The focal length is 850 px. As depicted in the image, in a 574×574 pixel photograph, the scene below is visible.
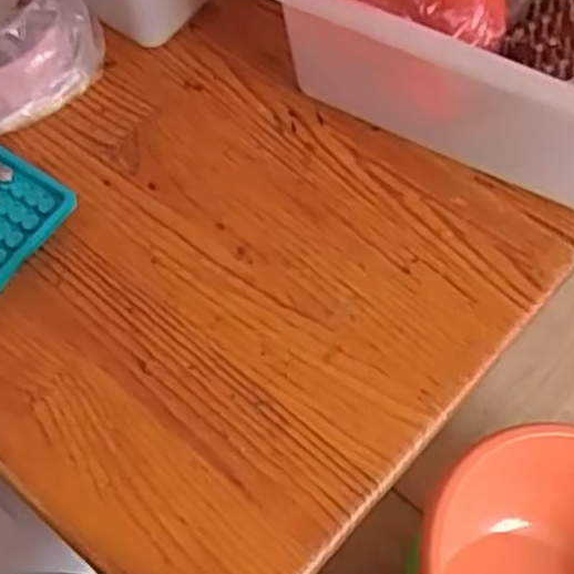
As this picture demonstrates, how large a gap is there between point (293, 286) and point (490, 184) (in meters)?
0.149

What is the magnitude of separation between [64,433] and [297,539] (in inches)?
5.91

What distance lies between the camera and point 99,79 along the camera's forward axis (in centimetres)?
61.0

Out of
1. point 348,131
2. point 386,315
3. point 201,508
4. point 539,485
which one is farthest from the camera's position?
point 539,485

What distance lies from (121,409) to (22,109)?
0.716 ft

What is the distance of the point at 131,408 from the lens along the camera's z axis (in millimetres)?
498

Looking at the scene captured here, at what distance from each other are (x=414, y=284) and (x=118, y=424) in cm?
20.4

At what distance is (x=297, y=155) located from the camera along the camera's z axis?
1.908 feet

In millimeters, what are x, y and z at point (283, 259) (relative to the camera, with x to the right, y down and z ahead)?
(-3, -17, 548)

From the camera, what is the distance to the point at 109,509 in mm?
471

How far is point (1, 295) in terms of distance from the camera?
20.72 inches

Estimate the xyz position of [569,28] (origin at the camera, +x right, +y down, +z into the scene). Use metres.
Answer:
(0.169, -0.154, 0.529)

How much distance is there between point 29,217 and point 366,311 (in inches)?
8.77

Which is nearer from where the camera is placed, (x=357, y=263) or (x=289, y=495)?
(x=289, y=495)

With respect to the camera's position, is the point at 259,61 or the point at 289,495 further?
the point at 259,61

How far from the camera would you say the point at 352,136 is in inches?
23.14

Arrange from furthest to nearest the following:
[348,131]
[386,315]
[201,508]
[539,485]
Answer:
[539,485] → [348,131] → [386,315] → [201,508]

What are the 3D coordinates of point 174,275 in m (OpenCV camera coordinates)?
(-0.072, -0.007, 0.543)

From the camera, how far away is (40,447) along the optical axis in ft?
1.596

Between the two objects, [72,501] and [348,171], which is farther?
[348,171]

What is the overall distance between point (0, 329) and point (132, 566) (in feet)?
0.558

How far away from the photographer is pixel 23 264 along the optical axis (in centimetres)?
54.0

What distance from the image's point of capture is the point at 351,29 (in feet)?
1.616
